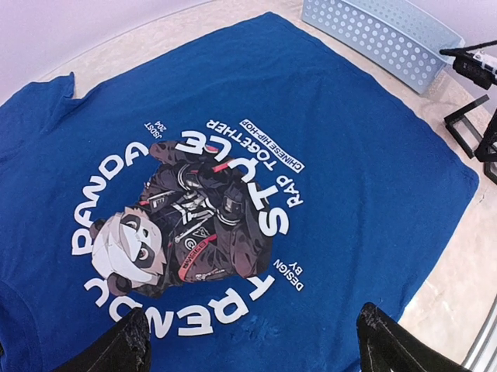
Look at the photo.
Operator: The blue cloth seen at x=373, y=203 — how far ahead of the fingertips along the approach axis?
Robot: 18.0 centimetres
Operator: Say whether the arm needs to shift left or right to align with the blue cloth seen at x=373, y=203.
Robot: Right
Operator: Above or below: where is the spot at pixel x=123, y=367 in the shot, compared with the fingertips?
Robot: Below
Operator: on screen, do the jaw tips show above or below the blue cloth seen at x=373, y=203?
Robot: Below
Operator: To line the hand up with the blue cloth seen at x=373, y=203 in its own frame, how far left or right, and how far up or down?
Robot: Right 13.6 centimetres / down 5.3 centimetres
